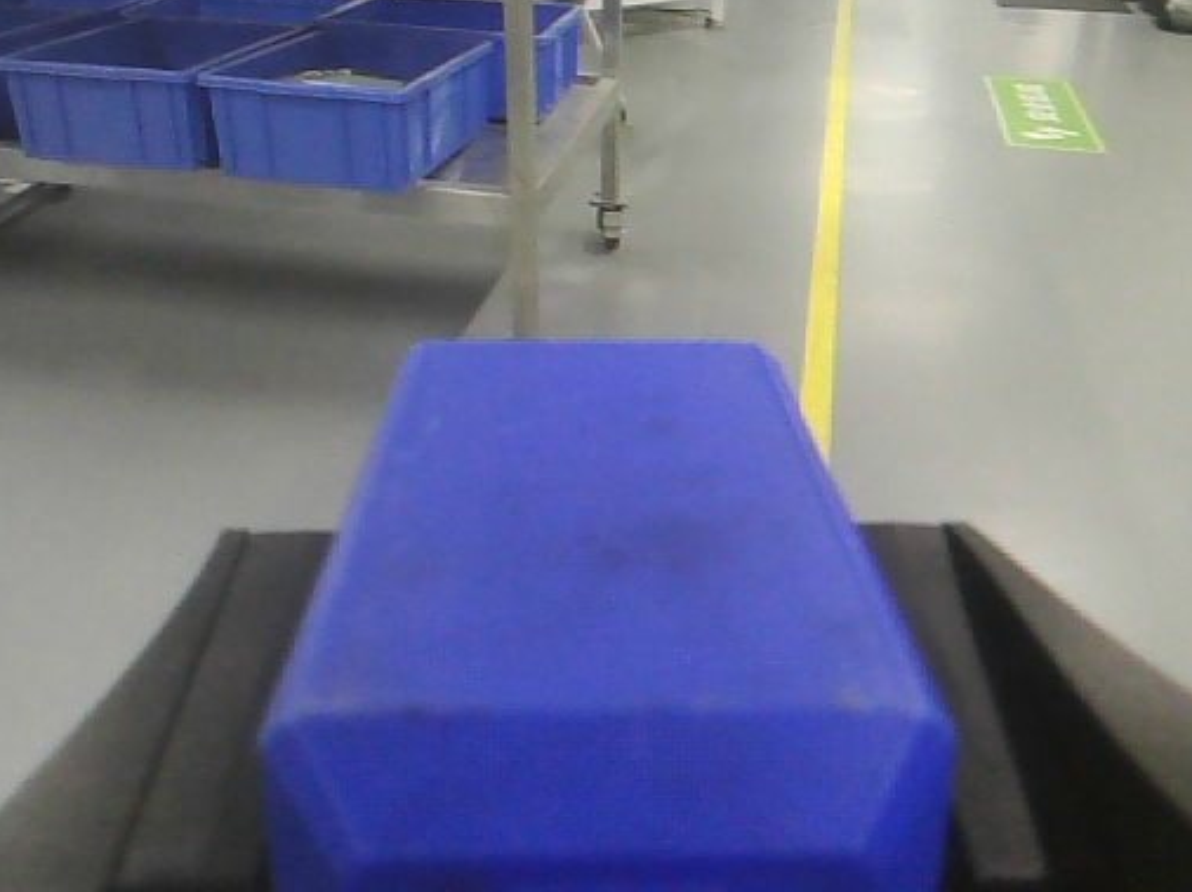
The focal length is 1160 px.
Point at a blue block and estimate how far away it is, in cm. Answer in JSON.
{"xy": [604, 657], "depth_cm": 7.5}
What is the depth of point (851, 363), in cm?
207.0
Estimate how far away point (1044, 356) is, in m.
2.091
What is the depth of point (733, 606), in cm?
7.9
